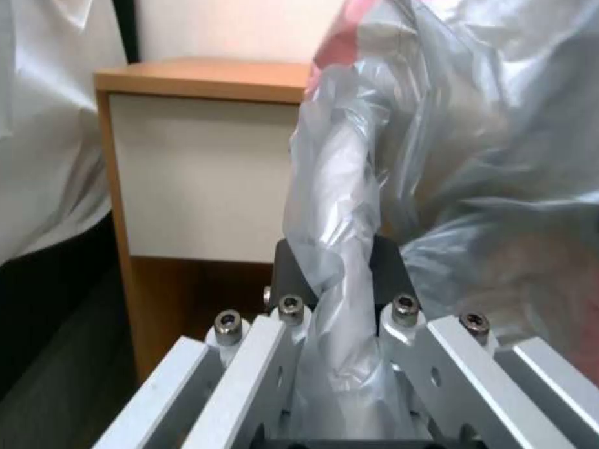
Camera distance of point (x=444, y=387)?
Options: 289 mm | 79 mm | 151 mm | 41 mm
79 mm
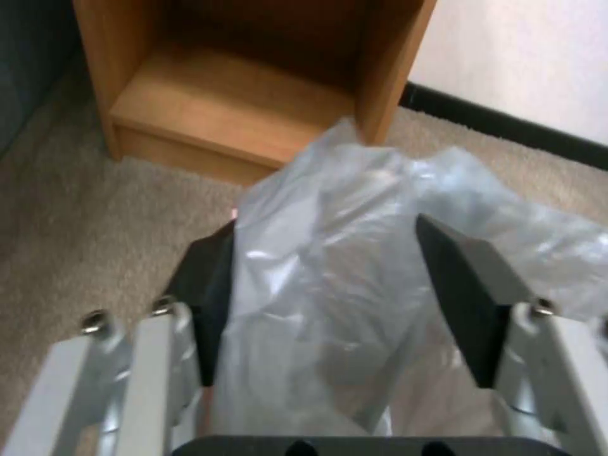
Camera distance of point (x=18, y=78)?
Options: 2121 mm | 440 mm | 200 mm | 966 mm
440 mm
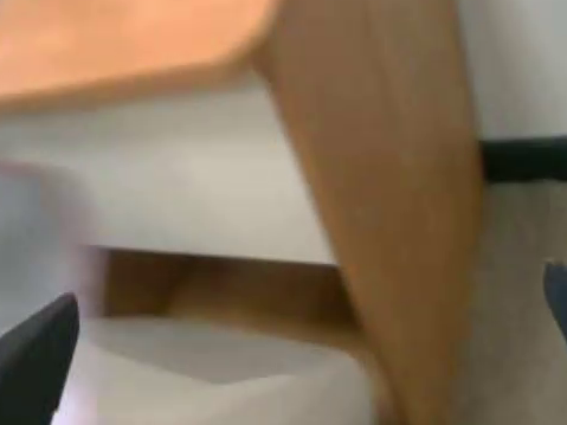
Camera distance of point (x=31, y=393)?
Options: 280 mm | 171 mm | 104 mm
104 mm
